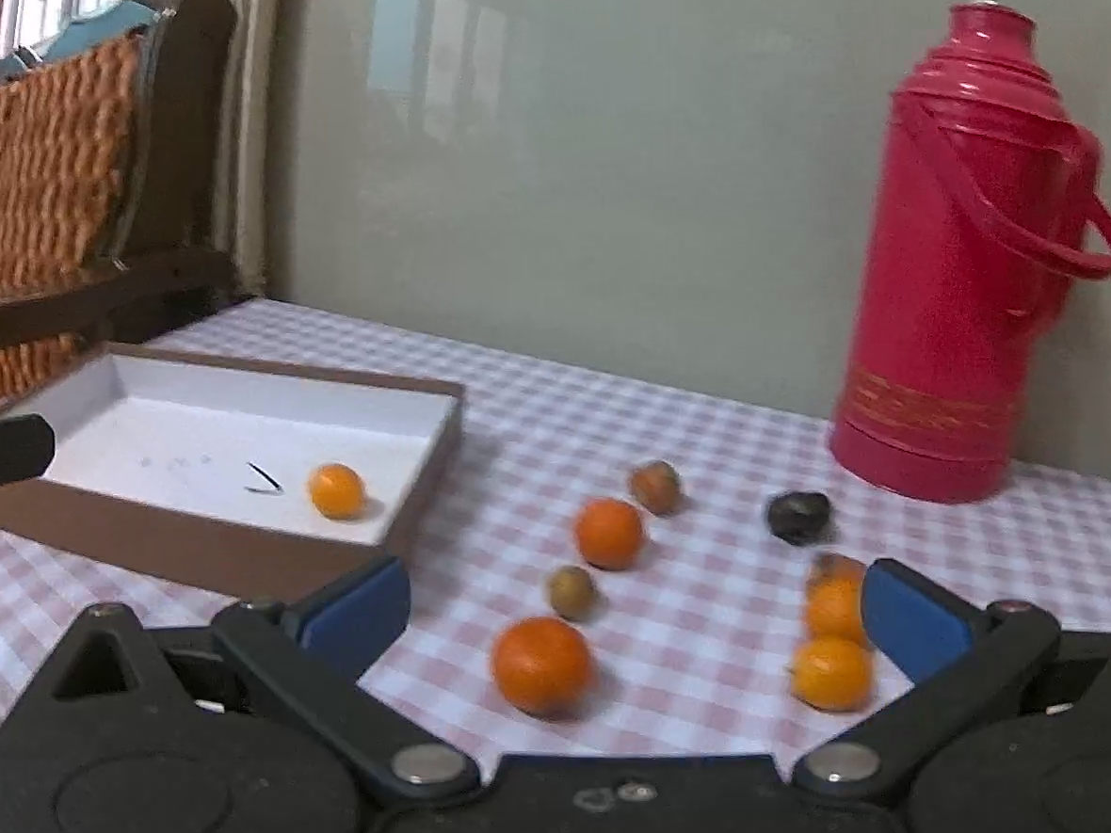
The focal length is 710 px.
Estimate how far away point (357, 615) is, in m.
0.10
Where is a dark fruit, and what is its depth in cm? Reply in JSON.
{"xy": [794, 516], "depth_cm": 40.4}
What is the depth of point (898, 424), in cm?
48.2
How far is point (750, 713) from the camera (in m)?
0.28
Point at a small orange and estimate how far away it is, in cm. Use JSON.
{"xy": [610, 529], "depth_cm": 36.3}
